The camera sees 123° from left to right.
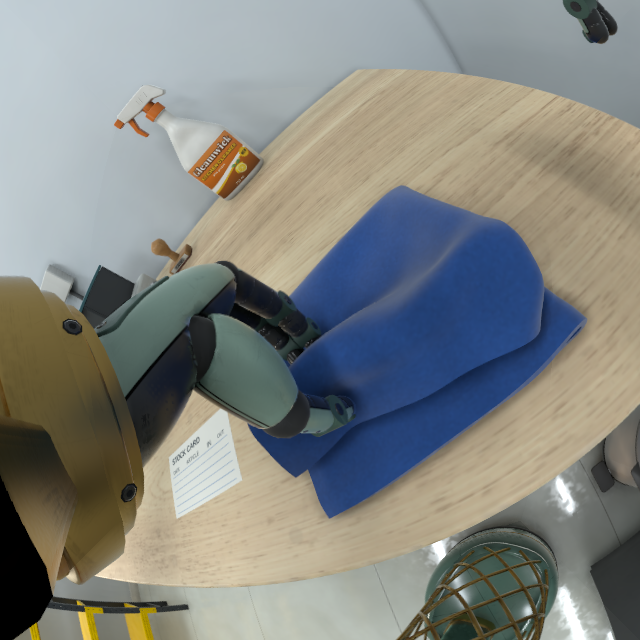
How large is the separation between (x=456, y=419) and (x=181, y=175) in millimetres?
649

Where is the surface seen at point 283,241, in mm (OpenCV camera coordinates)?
(-39, -83, 306)

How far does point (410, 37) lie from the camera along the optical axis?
0.422 m

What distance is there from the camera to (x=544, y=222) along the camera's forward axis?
0.439 feet

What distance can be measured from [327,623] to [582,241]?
1479 millimetres

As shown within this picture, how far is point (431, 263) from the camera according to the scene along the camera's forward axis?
5.33 inches

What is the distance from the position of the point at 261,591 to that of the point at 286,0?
2.101 m

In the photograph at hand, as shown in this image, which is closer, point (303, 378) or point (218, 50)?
point (303, 378)

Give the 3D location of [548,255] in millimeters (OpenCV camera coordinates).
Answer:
(126, -35, 127)

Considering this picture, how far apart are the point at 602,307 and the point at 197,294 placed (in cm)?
17.5

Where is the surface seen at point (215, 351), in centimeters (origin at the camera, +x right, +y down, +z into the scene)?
(-2.7, 0.8, 7.4)

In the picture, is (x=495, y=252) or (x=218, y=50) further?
(x=218, y=50)

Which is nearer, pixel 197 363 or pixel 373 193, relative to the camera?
pixel 197 363

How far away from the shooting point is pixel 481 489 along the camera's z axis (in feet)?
0.352

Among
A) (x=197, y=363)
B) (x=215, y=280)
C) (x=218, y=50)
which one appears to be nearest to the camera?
(x=197, y=363)

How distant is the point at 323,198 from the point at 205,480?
11.88 inches

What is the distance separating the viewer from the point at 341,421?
0.116 metres

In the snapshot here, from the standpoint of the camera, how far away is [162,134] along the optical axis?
45.6 cm

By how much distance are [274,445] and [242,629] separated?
6.133 ft

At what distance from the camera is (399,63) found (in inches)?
18.44

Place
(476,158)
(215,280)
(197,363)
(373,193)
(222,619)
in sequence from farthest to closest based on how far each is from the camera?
(222,619) → (373,193) → (476,158) → (215,280) → (197,363)

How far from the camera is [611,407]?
0.081 meters

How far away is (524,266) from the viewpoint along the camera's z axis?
0.329ft
